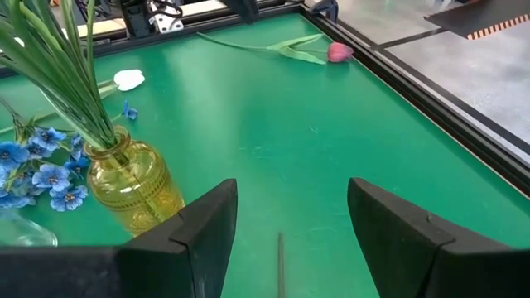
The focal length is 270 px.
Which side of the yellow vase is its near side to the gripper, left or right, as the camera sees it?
Right
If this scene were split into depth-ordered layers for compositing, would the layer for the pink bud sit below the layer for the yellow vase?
Yes
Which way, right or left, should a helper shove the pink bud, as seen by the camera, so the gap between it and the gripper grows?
Right
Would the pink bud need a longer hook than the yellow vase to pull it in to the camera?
Yes
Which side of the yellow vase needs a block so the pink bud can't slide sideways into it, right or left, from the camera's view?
Right
